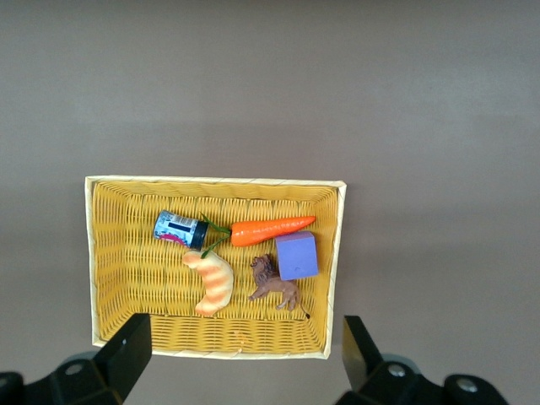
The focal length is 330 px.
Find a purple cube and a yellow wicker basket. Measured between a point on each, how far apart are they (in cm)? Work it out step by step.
Purple cube: pixel (297, 252), depth: about 50.6 cm
Yellow wicker basket: pixel (139, 274), depth: about 56.9 cm
Difference across the image: about 27.5 cm
Depth difference = 56.9 - 50.6 = 6.3 cm
Straight-line distance = sqrt(difference across the image^2 + depth difference^2) = sqrt(27.5^2 + 6.3^2) = 28.2 cm
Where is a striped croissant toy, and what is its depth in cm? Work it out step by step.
Location: (214, 270)
Edges: (205, 257), (219, 310)
Apparent size = sqrt((219 - 205)^2 + (310 - 257)^2) = 55 px
Real size: about 9.4 cm
Distance = focal length * real size / apparent size = 330 * 9.4 / 55 = 56.4 cm
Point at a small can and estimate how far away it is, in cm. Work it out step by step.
Location: (184, 231)
Edges: (155, 223), (204, 236)
Apparent size = sqrt((204 - 155)^2 + (236 - 223)^2) = 51 px
Real size: about 7.8 cm
Distance = focal length * real size / apparent size = 330 * 7.8 / 51 = 50.5 cm
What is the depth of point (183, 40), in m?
0.515
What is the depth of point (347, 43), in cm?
52.0
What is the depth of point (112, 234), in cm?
53.3
